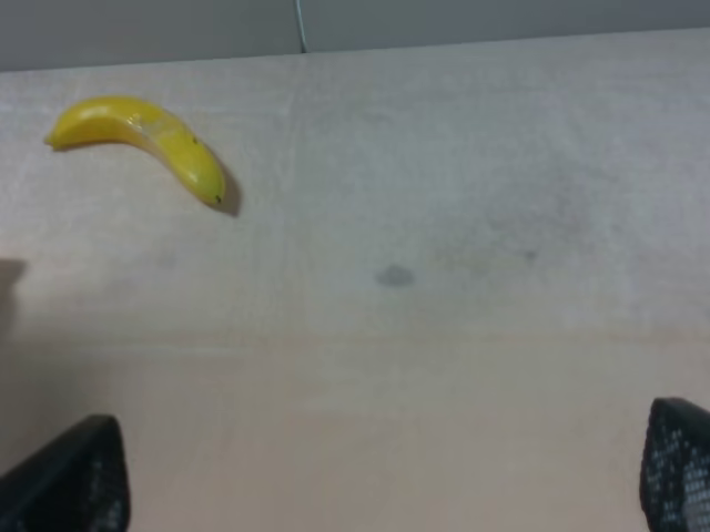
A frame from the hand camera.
**Depth reading at the spot at pixel [514, 488]? A rough figure will do.**
14 in.

**The spot at pixel [555, 238] is how far from the spot at pixel [19, 273]? A rough figure will do.**
It comes to 15 in.

**How much depth separates the spot at pixel [384, 480] from the spot at pixel [92, 238]? A rough figure will do.**
Around 5 in deeper.

